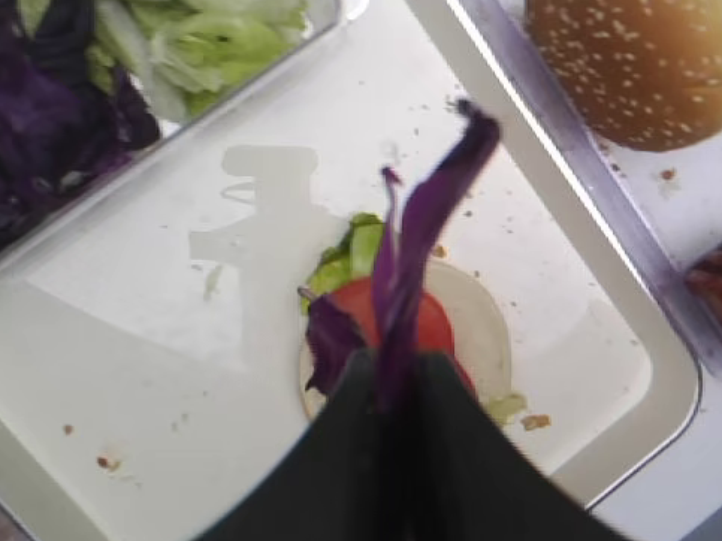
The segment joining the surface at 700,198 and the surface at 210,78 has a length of 22.3 cm.
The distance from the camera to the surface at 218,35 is 26.4 cm.
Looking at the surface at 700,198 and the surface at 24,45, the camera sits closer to the surface at 24,45.
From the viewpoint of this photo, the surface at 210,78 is 26.7 cm away.
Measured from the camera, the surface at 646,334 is 33.0 cm away.
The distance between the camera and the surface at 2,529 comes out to 29.7 cm.
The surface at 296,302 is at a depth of 31.5 cm.
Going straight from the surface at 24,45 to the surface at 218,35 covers 7.0 cm.
